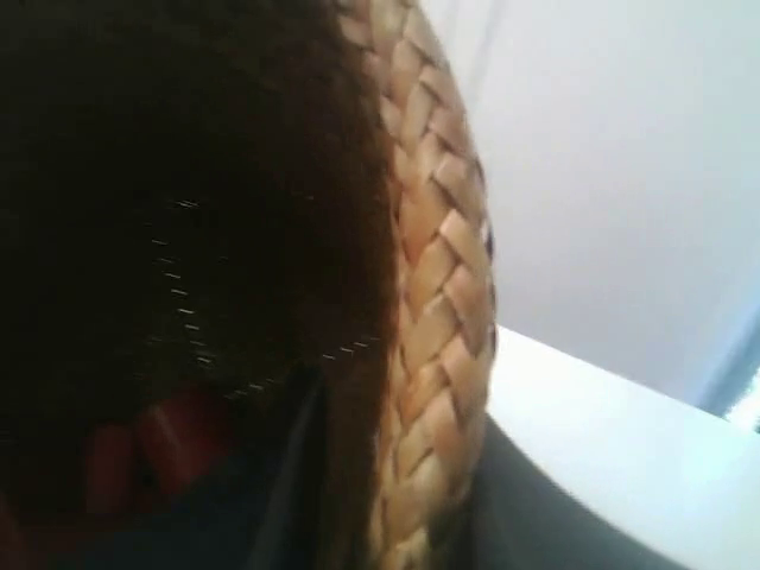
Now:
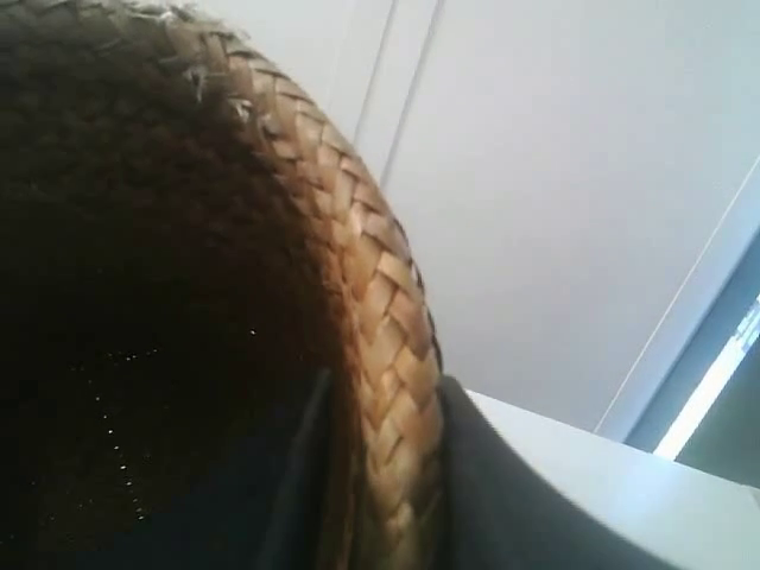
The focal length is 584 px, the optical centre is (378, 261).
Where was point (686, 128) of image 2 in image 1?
out of view
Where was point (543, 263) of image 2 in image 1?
[601, 210]
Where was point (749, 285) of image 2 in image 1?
out of view
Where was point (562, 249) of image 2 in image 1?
[622, 199]
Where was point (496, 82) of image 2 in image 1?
[573, 29]
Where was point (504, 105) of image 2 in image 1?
[578, 52]
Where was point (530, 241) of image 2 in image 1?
[591, 189]
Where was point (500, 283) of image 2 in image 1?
[557, 227]
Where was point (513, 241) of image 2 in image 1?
[574, 188]
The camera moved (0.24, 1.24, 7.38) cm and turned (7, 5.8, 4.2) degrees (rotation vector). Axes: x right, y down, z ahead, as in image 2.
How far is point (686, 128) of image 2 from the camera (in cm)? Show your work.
Same point in image 1: out of view, so can't triangulate
Depth by eye ~ 86.3 cm
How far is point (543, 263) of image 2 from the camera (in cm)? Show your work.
Same point in image 1: (601, 210)
Lens distortion: small
Without the rotation = (601, 210) rotated by (-7, -5.8, -4.2) degrees = (533, 268)
Shift in x = 533 - 543 = -10 px
Pixels from centre = 533 - 378 = 155 px
Depth = (focal length * move right - pixels from centre * move ahead) / shift = (584 * 0.24 - 155 * 7.38) / (-10) = (140.16 - 1143.9) / (-10) = -1003.74 / (-10) = 100.4 cm
